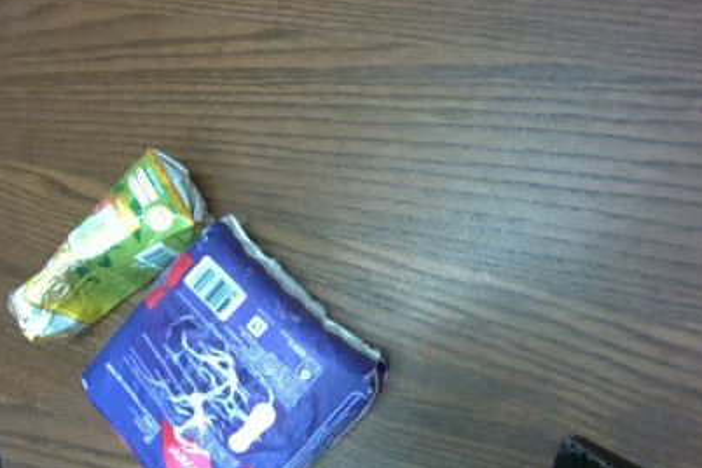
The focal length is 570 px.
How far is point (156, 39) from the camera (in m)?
0.385
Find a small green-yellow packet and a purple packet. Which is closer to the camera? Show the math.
Small green-yellow packet: pixel (105, 247), depth ≈ 31.8 cm
Purple packet: pixel (227, 381), depth ≈ 28.6 cm
Comparison: 28.6 < 31.8
Closer: purple packet
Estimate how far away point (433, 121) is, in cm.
32.3
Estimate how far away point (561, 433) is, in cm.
29.2
